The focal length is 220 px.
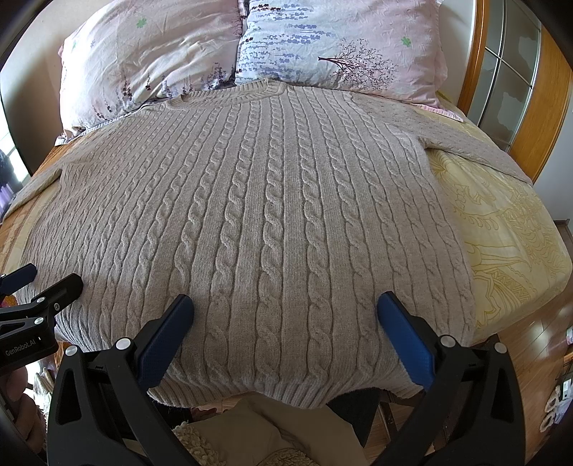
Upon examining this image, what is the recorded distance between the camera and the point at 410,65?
0.877 feet

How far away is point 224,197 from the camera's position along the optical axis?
0.16m

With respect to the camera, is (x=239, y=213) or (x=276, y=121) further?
(x=276, y=121)

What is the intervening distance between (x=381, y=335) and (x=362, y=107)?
29.7 centimetres

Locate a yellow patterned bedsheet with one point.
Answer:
(501, 233)

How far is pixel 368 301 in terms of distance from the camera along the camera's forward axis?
110 millimetres

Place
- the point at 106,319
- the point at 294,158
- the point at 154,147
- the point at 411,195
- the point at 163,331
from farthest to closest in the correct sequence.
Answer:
the point at 154,147 > the point at 294,158 > the point at 411,195 > the point at 106,319 > the point at 163,331

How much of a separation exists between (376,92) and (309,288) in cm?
39.2

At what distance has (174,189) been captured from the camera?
16.4 cm

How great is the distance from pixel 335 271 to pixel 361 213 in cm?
5.0

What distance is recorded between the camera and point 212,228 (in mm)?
138

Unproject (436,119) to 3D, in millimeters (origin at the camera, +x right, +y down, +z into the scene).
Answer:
(281, -214, 303)

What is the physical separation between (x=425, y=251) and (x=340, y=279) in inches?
2.59

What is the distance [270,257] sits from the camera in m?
0.13

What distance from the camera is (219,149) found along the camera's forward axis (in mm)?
202

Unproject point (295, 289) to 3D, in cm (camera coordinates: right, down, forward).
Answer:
(0.5, 2.9, 11.5)

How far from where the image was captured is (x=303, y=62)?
0.964ft

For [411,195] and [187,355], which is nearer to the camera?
[187,355]
